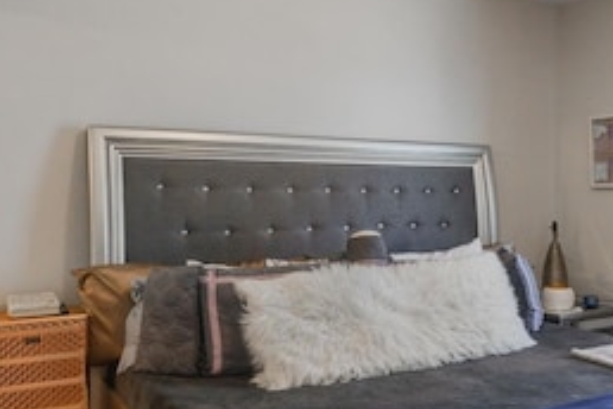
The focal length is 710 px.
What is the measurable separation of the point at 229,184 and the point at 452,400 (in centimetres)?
161

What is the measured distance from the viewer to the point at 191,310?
268cm

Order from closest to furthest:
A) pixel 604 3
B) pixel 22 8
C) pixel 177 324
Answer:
pixel 177 324 → pixel 22 8 → pixel 604 3

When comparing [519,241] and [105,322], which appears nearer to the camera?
[105,322]

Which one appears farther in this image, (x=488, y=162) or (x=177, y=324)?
(x=488, y=162)

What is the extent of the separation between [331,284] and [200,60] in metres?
1.34

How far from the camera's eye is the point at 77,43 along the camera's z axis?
3.26 metres

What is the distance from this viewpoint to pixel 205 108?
3.46 metres

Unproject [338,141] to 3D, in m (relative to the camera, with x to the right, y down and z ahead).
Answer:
(0.18, -0.32, 3.62)

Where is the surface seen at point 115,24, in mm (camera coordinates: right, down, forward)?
(-789, -776, 3316)

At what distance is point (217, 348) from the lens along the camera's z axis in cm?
260

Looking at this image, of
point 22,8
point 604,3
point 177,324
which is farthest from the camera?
point 604,3

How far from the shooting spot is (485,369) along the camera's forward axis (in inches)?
99.1

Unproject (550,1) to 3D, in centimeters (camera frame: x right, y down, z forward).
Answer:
(152, -127, 423)

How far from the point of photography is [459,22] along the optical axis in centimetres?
402

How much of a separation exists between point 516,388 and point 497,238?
6.04 ft

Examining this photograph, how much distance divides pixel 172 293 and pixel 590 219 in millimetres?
2558

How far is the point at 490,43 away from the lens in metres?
4.11

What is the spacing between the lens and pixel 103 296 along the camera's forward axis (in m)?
2.95

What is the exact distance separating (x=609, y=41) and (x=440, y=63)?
1.02 m

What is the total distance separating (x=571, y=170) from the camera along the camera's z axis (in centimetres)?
421

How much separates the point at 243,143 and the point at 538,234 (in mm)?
1963

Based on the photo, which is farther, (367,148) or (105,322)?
(367,148)
